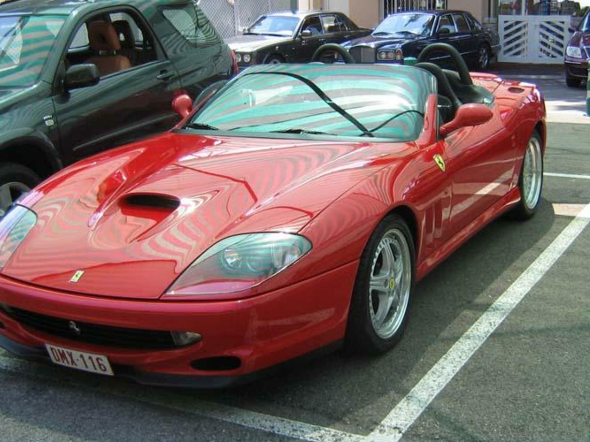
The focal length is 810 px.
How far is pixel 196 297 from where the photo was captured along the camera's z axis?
314 cm

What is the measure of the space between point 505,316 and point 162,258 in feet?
6.54

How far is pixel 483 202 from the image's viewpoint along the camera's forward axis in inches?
202

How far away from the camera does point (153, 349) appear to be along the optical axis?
326cm

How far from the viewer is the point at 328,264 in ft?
11.1

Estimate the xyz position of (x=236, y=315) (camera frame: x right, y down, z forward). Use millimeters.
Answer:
(-223, 363, 3109)

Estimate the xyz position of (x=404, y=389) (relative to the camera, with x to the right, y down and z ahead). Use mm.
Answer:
(484, 742, 3547)

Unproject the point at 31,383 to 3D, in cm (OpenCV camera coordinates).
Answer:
(-120, 74, 370)

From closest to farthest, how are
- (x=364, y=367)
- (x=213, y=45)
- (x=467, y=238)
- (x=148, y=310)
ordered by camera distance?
(x=148, y=310) < (x=364, y=367) < (x=467, y=238) < (x=213, y=45)

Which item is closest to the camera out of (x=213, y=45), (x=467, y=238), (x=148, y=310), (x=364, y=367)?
(x=148, y=310)

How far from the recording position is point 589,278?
4887 millimetres

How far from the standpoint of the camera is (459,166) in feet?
15.2

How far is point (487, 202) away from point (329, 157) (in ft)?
5.15

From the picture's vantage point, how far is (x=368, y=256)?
11.8 ft

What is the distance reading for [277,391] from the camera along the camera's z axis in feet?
11.6

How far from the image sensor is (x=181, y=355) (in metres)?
3.21

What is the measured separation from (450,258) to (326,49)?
6.92ft

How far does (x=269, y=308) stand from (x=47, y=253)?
1070 millimetres

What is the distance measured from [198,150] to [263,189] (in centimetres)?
82

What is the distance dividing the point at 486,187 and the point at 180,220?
2354 mm

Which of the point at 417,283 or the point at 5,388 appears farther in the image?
the point at 417,283

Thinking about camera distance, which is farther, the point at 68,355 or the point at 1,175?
the point at 1,175

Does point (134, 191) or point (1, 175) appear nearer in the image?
point (134, 191)
